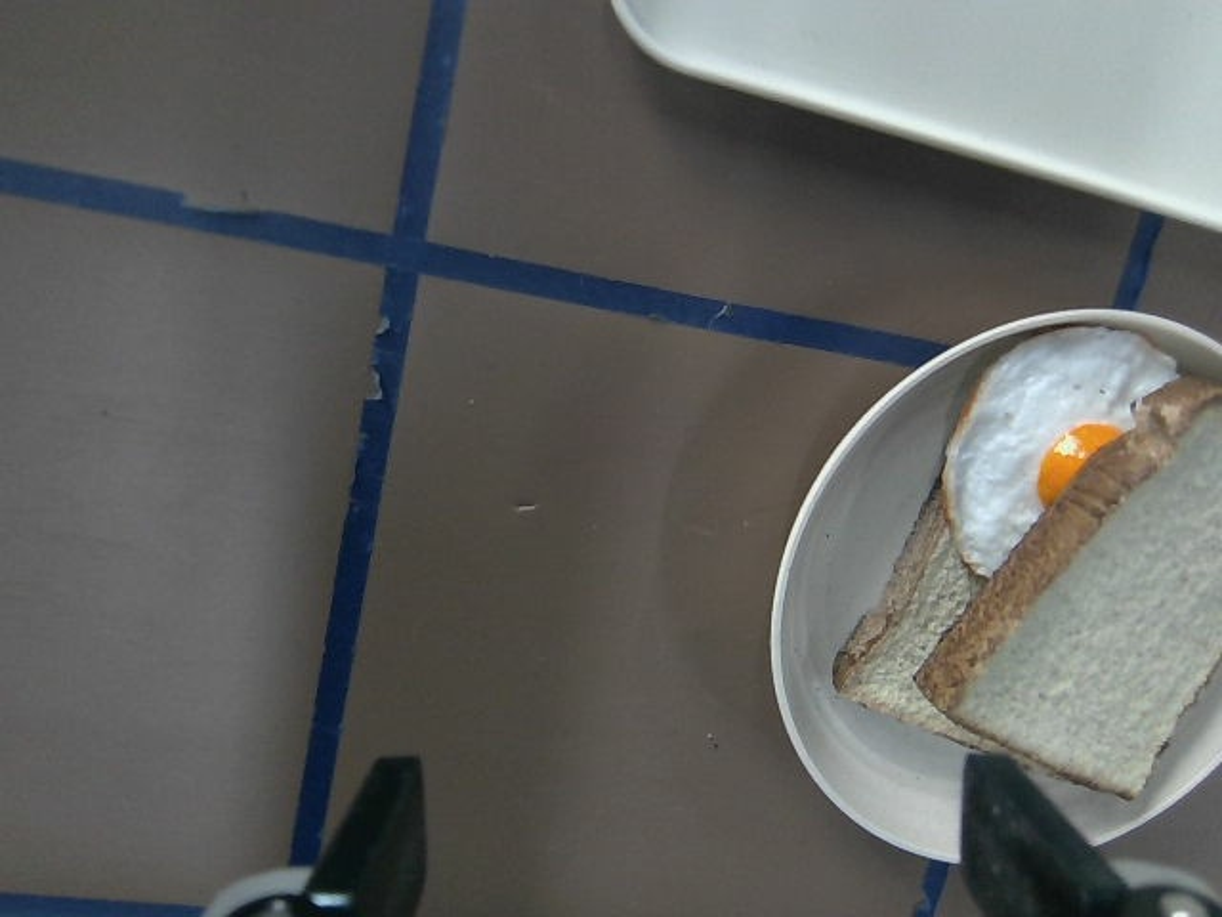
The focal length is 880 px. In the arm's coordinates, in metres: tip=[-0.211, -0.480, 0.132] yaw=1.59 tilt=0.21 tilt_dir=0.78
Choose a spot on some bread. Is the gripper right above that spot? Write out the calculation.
Bread: at (1079, 654)
Going straight down, the gripper lands at: (592, 529)
Gap right in the picture ≈ 0.148 m
Gap up in the picture ≈ -0.035 m
Picture right, in the arm's axes = (cos(yaw), sin(yaw)) = (cos(1.59), sin(1.59)) = (-0.019, 1.000)
Picture up, in the arm's axes = (-sin(yaw), cos(yaw)) = (-1.000, -0.019)
Move = gap right × picture right + gap up × picture up = 0.148 × (-0.019, 1.000) + (-0.035) × (-1.000, -0.019) = (0.032, 0.149) m
Goal = tip + move = (-0.211, -0.480) + (0.032, 0.149) = (-0.179, -0.331) m
Length of the move = √(0.032² + 0.149²) = 0.152 m
Lined up (within 0.02 m)? 0.152 ≥ 0.02, so no
